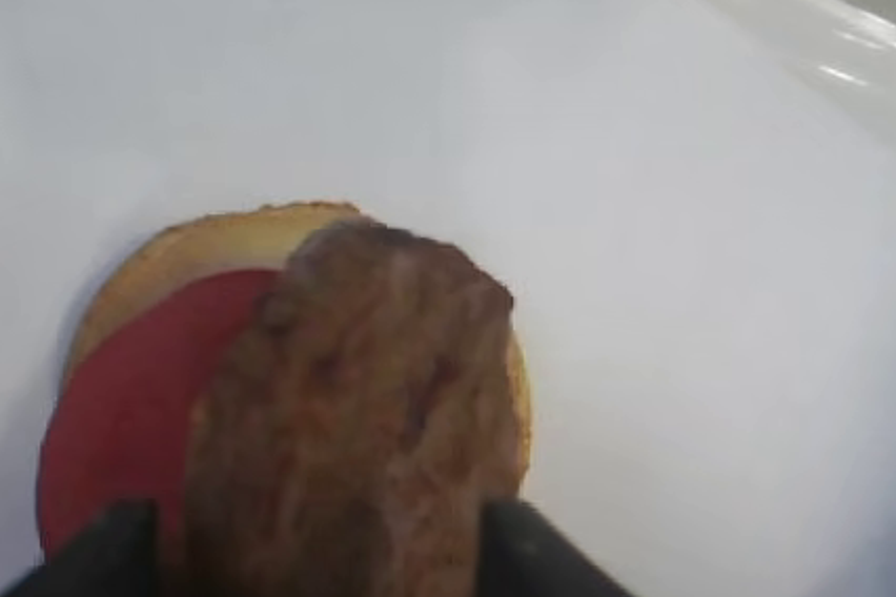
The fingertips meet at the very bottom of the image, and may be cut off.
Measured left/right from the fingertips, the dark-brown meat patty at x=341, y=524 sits 2 mm right.
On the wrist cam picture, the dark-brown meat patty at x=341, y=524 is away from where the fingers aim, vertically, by 8 mm up.
